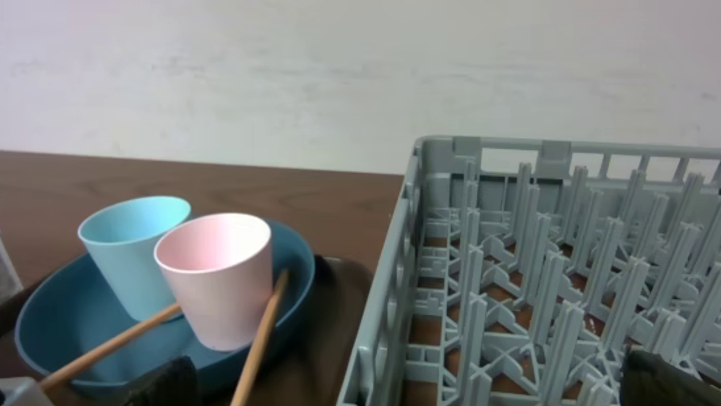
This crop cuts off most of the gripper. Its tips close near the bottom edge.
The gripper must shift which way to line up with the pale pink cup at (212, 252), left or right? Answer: Left.
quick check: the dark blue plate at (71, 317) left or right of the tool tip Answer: Left.
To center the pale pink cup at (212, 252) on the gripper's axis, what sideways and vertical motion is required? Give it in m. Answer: 0.146 m left and 0.077 m down.
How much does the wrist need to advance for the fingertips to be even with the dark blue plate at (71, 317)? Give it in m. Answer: 0.193 m.
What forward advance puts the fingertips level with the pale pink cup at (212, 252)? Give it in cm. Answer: 21.9 cm.
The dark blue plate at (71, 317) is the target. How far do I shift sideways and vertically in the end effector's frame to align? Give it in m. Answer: 0.251 m left and 0.118 m down.
